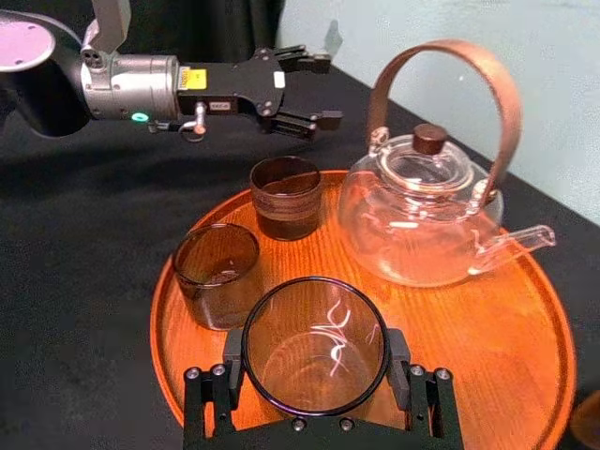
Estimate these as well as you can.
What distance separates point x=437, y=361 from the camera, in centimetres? 27.3 cm.
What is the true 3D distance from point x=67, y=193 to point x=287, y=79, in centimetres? 45.6 cm.
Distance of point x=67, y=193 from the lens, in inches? 17.7 in.
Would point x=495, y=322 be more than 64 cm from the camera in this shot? No.
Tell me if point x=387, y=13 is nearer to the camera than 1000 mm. Yes.
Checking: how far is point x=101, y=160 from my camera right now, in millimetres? 505 mm.
